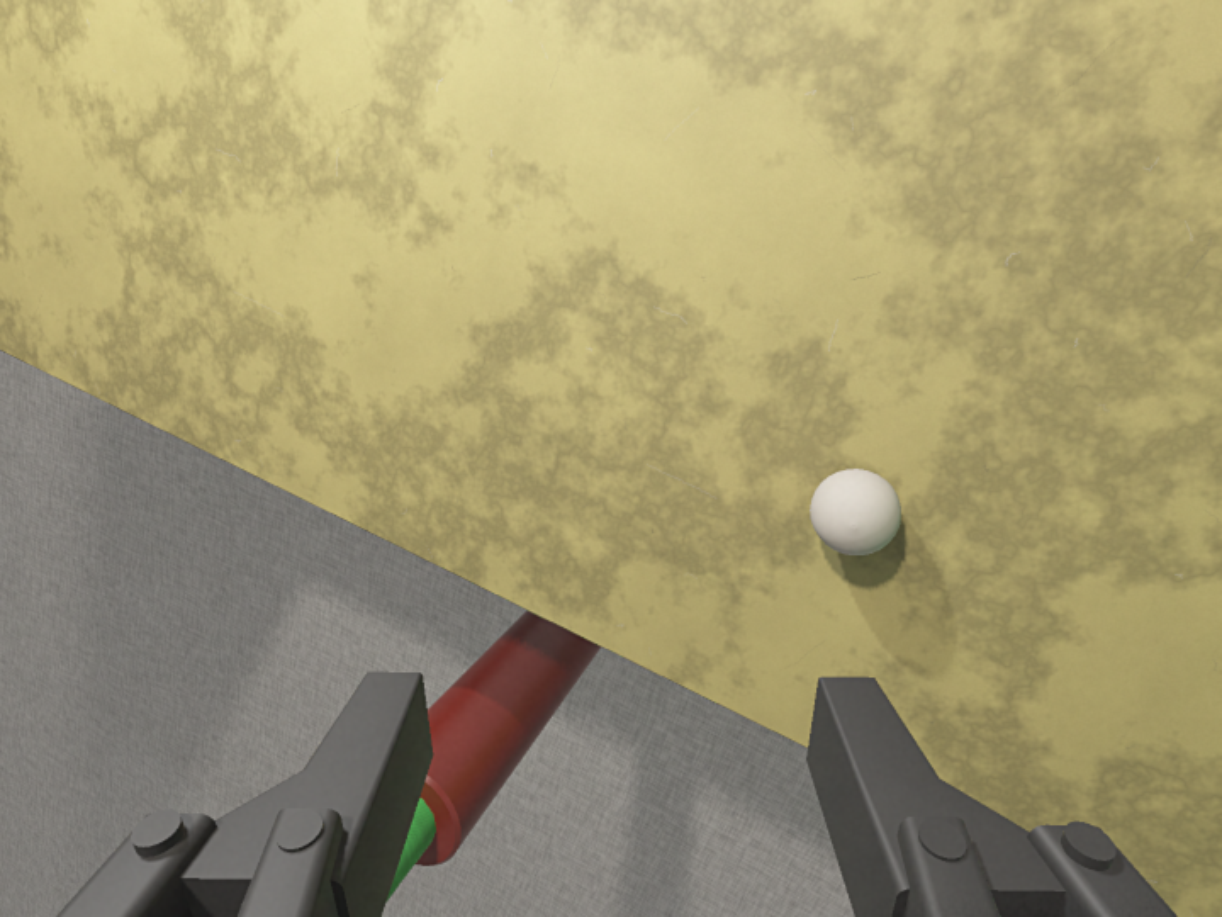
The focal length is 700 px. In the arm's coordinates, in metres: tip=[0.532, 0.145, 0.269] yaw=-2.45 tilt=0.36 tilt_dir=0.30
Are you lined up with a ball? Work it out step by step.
Ball: pixel (856, 511)
Where the gripper would land: (800, 393)
Error right in the image ≈ 0.032 m
Error up in the image ≈ -0.047 m
Image right, in the arm's axes = (cos(yaw), sin(yaw)) = (cos(-2.45), sin(-2.45)) = (-0.770, -0.638)
Image up, in the arm's axes = (-sin(yaw), cos(yaw)) = (0.638, -0.770)
Move = error right · image right + error up · image up = 0.032 · (-0.770, -0.638) + (-0.047) · (0.638, -0.770) = (-0.055, 0.016) m
Goal = tip + move = (0.532, 0.145) + (-0.055, 0.016) = (0.477, 0.161) m
Length of the move = √((-0.055)² + 0.016²) = 0.057 m
Lined up (within 0.02 m)? 0.057 ≥ 0.02, so no
